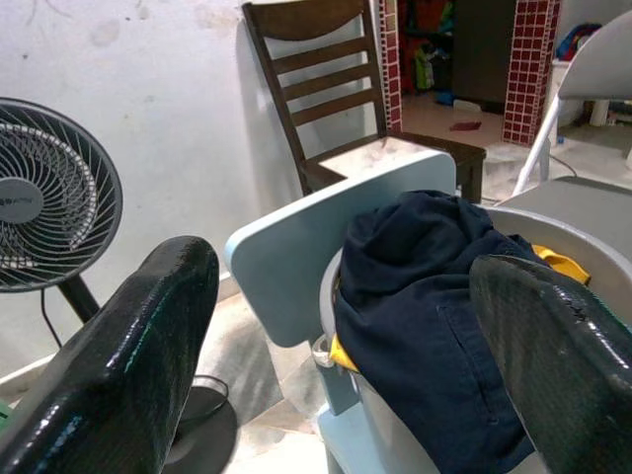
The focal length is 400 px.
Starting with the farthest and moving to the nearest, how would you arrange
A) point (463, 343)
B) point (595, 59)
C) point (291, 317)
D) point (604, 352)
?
point (595, 59) → point (291, 317) → point (463, 343) → point (604, 352)

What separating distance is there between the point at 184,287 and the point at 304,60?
122.8 cm

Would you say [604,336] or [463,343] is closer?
[604,336]

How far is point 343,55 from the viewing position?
1.239 metres

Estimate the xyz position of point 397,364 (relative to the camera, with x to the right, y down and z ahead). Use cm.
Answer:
(6.4, 10.3, 31.7)

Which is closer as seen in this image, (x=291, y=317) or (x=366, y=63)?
(x=291, y=317)

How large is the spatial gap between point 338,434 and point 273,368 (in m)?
0.492

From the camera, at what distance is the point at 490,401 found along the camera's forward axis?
28.1cm

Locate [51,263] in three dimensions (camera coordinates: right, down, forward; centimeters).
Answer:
(-38.4, 4.1, 57.9)

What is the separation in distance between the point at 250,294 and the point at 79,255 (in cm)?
28.7

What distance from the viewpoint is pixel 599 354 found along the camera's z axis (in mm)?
62

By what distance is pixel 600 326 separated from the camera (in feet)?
0.214

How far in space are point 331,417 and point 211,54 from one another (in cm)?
96.0

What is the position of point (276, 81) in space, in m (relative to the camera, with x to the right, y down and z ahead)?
(-0.117, -0.441, 1.148)

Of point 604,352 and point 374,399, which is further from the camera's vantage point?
point 374,399

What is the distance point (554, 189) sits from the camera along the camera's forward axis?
3.023ft

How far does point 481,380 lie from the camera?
289 millimetres

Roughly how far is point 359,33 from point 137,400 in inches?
55.48

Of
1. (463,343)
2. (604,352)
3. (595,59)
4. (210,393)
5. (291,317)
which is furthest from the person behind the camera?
(210,393)

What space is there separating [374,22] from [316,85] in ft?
1.037

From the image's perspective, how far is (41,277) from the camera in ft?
1.882

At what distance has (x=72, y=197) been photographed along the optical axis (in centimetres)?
58.6

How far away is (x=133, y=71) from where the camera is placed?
101.3 cm
